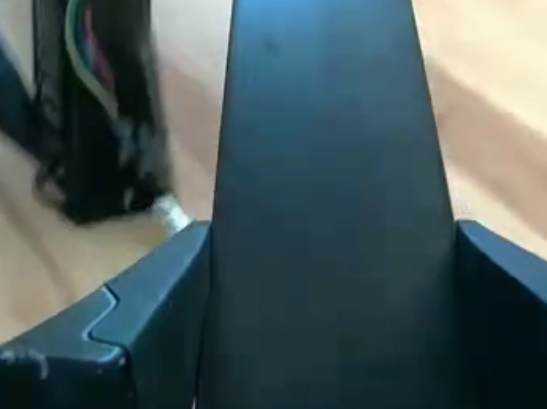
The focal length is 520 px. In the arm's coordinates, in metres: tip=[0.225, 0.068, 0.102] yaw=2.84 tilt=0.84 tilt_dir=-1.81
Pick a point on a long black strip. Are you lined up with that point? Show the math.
Long black strip: at (328, 363)
Spot straight below the gripper: (334, 245)
Error right in the picture ~ -0.003 m
Error up in the picture ~ -0.025 m
Picture right, in the arm's axes = (cos(yaw), sin(yaw)) = (cos(2.84), sin(2.84)) = (-0.955, 0.297)
Picture up, in the arm's axes = (-sin(yaw), cos(yaw)) = (-0.297, -0.955)
Move = error right * picture right + error up * picture up = -0.003 * (-0.955, 0.297) + (-0.025) * (-0.297, -0.955) = (0.010, 0.023) m
Target = tip + move = (0.225, 0.068) + (0.010, 0.023) = (0.235, 0.091) m
Length of the move = sqrt(0.010**2 + 0.023**2) = 0.025 m
Lined up (within 0.02 m)? 0.025 >= 0.02, so no
